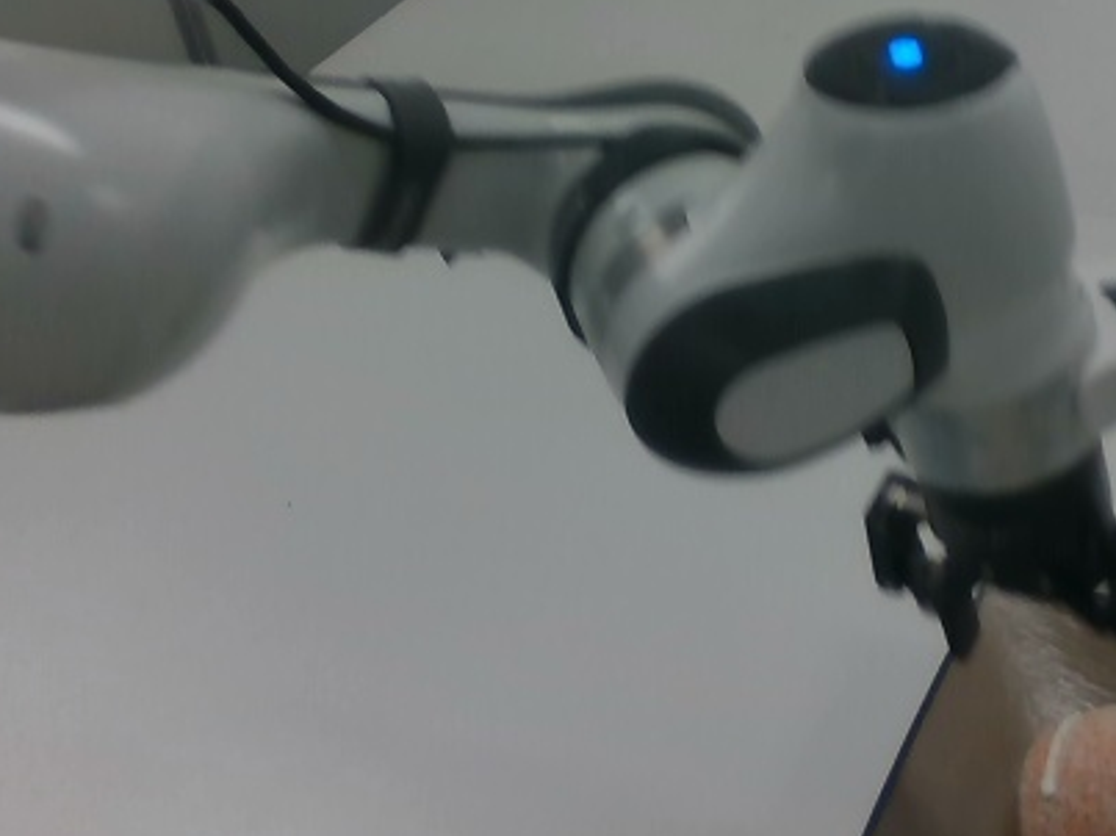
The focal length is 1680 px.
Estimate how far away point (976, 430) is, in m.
0.610
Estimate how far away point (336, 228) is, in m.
0.603
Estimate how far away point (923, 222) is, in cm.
55.0
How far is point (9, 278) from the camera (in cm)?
44.5
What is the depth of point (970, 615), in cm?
78.1
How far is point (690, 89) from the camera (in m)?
0.661
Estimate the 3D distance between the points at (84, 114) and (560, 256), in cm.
20.4
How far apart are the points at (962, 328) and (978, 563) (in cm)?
13.9
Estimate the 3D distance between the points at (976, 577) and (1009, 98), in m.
0.253
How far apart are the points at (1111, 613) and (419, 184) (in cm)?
34.3
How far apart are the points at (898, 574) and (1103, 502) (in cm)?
12.0
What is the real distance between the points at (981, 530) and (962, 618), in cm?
13.0
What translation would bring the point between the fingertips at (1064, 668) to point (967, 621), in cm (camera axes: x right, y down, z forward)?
-4.2, -1.8, 1.4
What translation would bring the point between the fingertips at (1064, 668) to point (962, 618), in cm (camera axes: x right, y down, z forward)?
-4.5, -2.1, 0.8
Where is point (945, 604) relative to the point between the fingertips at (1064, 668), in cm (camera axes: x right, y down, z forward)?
-5.6, -3.1, -1.2
